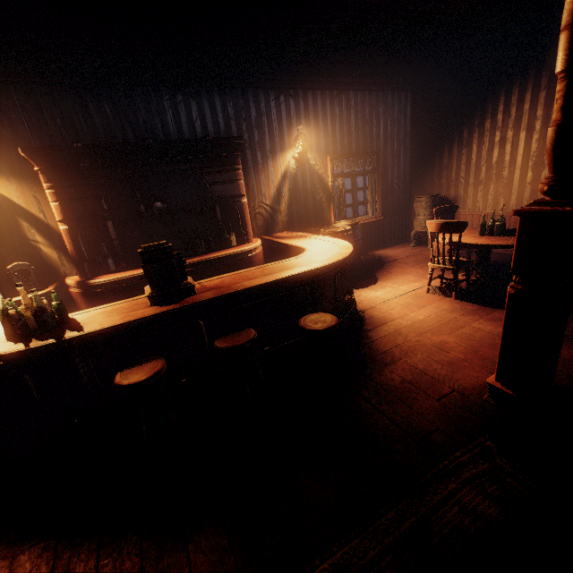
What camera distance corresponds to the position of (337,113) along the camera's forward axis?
638 centimetres

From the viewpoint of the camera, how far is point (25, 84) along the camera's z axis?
404 centimetres

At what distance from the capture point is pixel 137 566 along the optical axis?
5.58 ft

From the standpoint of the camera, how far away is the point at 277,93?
18.6 feet

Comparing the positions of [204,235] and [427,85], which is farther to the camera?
[427,85]

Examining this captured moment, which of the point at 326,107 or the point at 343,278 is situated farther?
the point at 326,107

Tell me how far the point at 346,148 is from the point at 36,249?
20.8ft

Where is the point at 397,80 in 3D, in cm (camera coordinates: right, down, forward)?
(263, -487, 676)

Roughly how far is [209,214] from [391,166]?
4.96m

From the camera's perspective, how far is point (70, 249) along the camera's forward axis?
4.41 m

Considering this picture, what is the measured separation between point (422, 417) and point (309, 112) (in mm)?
6055

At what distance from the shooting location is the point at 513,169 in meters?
5.74

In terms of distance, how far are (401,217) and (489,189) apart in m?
2.16

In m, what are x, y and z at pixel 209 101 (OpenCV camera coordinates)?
(-1.39, -3.32, 5.14)

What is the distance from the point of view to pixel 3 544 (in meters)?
1.90

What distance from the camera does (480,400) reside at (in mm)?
2547

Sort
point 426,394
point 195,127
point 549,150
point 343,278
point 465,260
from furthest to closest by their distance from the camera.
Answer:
1. point 195,127
2. point 465,260
3. point 343,278
4. point 426,394
5. point 549,150

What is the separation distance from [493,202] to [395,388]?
5.57 m

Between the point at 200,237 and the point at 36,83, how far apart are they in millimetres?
3027

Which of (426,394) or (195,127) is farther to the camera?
(195,127)

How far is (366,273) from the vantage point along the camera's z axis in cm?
611

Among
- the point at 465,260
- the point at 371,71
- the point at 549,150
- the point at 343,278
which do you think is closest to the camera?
the point at 549,150

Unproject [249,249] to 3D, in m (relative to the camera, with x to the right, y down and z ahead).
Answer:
(-0.69, -0.69, 5.35)
